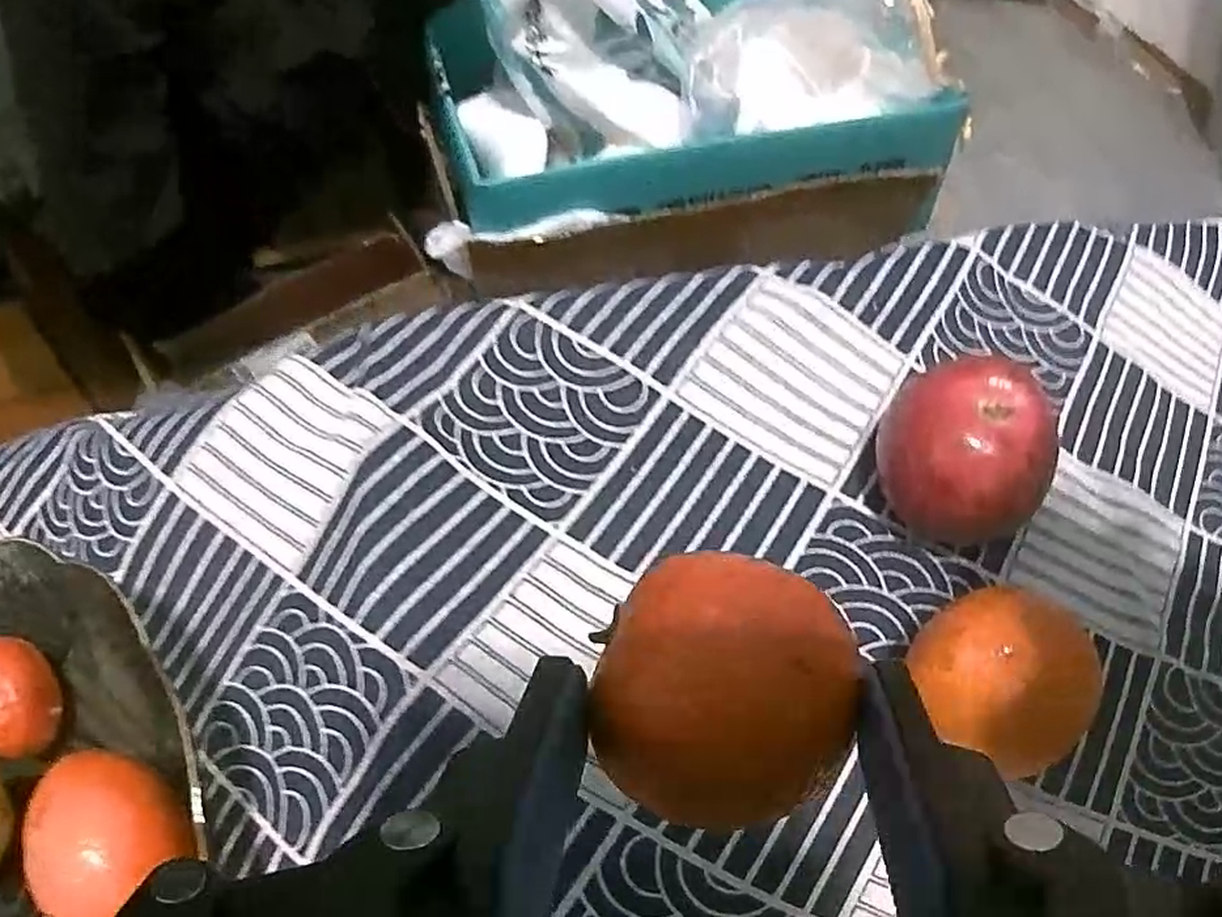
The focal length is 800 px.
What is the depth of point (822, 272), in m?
0.344
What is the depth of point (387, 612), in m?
0.244
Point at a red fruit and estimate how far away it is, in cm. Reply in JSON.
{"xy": [106, 819], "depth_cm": 16.4}
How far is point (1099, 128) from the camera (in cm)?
125.3
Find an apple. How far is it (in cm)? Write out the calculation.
Position in the image: (964, 446)
Edges: (945, 363), (993, 540)
Apparent size = √((993 − 945)² + (540 − 363)²) = 183 px
True size ≈ 6.5 cm
Distance = focal length × true size / apparent size = 800 × 6.5 / 183 = 28.4 cm
